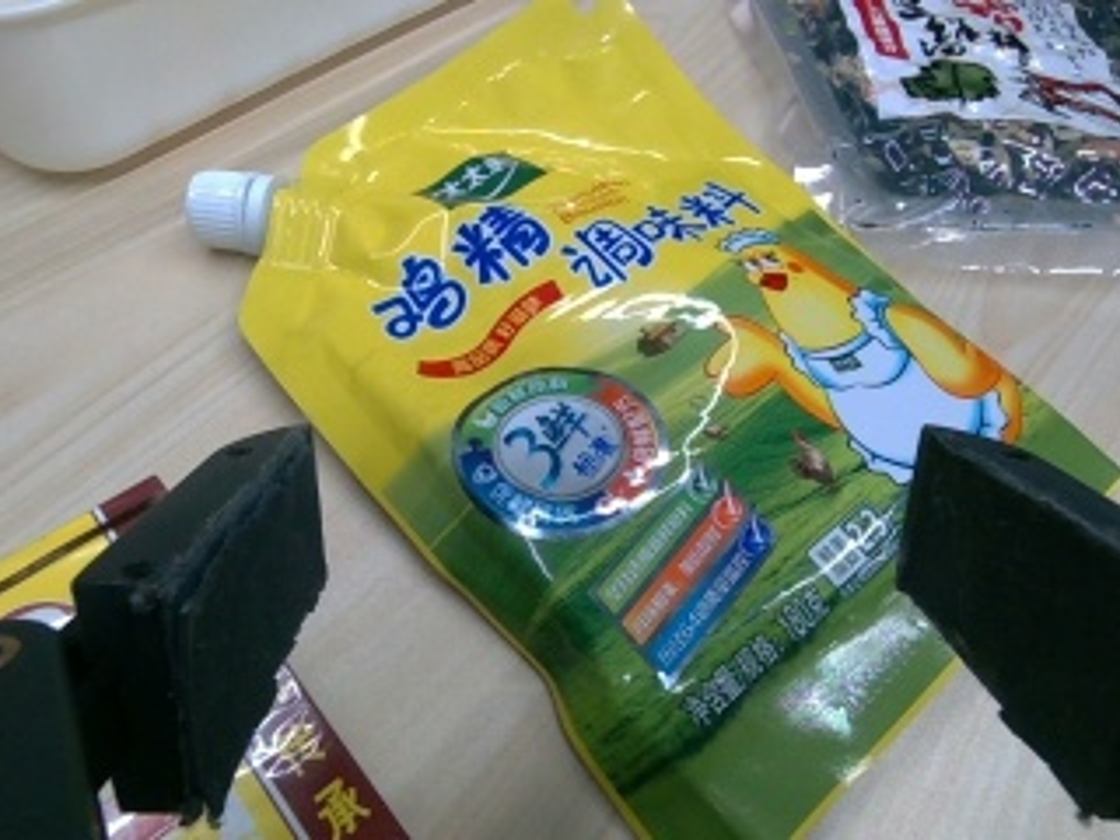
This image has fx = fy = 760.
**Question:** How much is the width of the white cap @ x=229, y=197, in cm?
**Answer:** 2.1

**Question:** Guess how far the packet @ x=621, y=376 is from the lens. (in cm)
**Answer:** 16.3

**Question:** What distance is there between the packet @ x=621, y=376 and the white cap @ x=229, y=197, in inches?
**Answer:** 4.3

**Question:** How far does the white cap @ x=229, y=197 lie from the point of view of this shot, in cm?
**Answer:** 19.0

